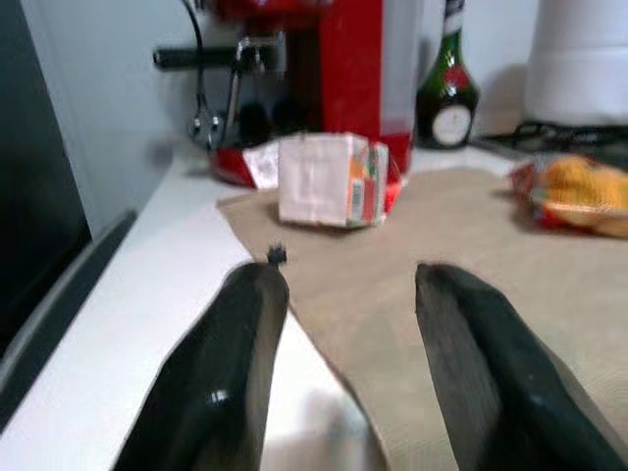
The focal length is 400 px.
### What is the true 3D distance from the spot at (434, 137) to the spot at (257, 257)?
~43.3 cm.

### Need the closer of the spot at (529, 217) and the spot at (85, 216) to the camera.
The spot at (529, 217).

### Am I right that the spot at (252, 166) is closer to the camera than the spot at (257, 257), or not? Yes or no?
No.

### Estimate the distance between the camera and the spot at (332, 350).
~19.4 cm.

